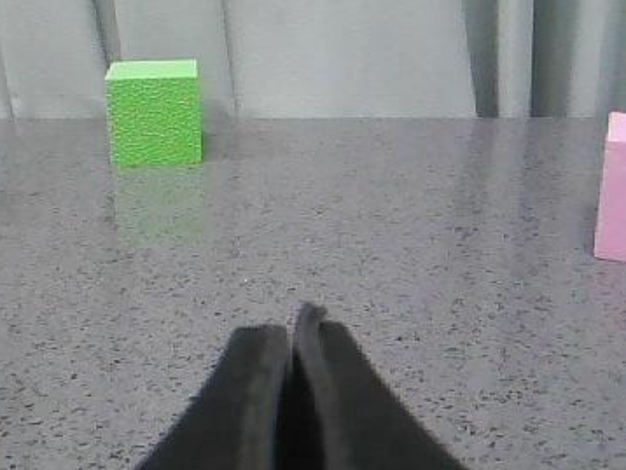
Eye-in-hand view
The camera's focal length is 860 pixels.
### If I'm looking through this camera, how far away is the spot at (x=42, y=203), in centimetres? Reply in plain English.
From where the picture was taken, the spot at (x=42, y=203) is about 50.9 cm away.

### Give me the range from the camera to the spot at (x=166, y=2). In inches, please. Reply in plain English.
The spot at (x=166, y=2) lies at roughly 25.8 in from the camera.

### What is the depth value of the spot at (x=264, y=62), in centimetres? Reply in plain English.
The spot at (x=264, y=62) appears at a camera distance of 69.3 cm.

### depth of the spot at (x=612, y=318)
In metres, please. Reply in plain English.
The distance between the lens and the spot at (x=612, y=318) is 0.367 m.

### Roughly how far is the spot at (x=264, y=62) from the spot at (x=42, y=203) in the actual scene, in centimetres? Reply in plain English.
The direct distance between the spot at (x=264, y=62) and the spot at (x=42, y=203) works out to 25.3 cm.

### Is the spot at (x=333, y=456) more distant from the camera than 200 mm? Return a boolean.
false

